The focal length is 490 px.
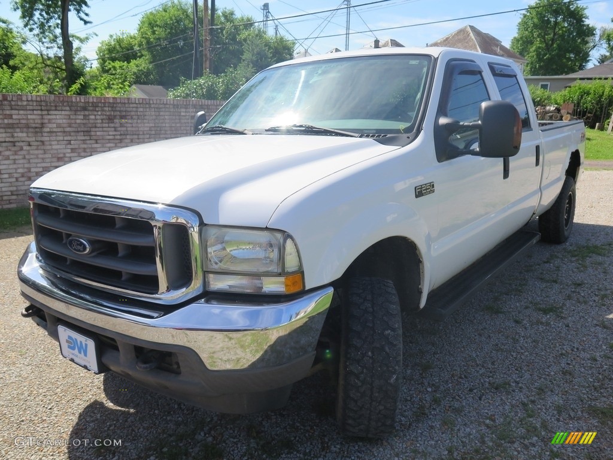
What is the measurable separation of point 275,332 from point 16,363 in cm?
232

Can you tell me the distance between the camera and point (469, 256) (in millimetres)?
3330

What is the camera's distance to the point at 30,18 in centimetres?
2753

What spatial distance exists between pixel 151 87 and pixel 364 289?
168 ft

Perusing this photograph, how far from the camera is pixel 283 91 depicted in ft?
11.3

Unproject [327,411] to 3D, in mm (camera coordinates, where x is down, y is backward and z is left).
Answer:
(975, -2662, -111)

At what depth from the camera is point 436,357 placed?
3.28 m

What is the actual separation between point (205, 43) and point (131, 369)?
23703mm

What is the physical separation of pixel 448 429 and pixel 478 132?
1672 millimetres

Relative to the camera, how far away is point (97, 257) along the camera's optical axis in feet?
7.00

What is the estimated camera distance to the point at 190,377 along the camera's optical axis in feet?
6.34

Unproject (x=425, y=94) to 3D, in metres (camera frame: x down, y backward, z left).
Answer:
(-0.78, -2.87, -0.69)

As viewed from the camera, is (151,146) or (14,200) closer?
(151,146)

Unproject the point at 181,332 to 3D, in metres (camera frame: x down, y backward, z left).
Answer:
(0.38, -1.84, 0.47)

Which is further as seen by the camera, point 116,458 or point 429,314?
point 429,314

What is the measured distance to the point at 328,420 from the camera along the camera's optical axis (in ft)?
8.48

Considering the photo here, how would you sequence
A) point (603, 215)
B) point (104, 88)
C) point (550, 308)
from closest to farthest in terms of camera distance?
point (550, 308) < point (603, 215) < point (104, 88)

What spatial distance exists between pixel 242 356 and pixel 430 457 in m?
1.13

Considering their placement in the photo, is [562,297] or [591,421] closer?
[591,421]

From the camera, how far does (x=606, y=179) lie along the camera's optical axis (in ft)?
36.7

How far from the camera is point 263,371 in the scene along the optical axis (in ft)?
6.24

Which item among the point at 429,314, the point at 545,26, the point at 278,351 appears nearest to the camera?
the point at 278,351

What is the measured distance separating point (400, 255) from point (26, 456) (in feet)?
6.95
